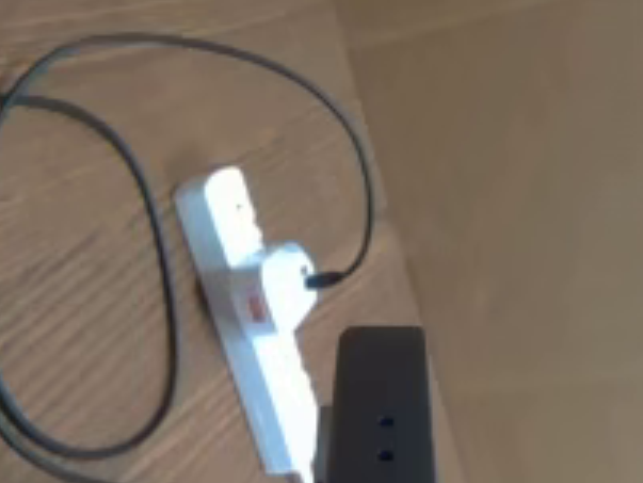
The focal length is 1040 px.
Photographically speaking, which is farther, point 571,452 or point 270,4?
point 571,452

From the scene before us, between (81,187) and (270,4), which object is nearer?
(81,187)

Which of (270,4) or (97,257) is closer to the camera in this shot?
(97,257)

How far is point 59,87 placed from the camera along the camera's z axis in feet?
1.894

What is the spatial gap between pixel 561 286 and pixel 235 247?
456mm

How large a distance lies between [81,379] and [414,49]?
0.567 metres

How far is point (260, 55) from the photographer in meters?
0.838

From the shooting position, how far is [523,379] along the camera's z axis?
3.512 feet

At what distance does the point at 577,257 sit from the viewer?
1.009m

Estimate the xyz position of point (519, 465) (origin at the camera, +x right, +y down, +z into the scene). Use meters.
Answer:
(0.213, 0.238, 1.102)

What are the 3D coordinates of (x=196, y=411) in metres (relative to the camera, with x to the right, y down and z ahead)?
(-0.075, 0.104, 0.646)

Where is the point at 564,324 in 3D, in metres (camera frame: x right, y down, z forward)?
(0.246, 0.084, 1.037)

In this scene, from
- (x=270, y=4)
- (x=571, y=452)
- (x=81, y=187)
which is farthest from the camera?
(x=571, y=452)

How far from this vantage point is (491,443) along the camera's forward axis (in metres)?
1.103

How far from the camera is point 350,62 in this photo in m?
1.030

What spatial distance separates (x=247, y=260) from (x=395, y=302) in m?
0.374

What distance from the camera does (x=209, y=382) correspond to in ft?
2.195

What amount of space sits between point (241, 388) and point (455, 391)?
1.480ft

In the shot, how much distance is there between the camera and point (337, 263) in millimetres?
904

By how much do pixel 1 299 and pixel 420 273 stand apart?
624mm

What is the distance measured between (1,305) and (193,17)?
306 mm

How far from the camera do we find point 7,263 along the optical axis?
0.513 metres

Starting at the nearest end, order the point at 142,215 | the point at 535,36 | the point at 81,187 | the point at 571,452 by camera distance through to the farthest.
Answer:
1. the point at 81,187
2. the point at 142,215
3. the point at 535,36
4. the point at 571,452
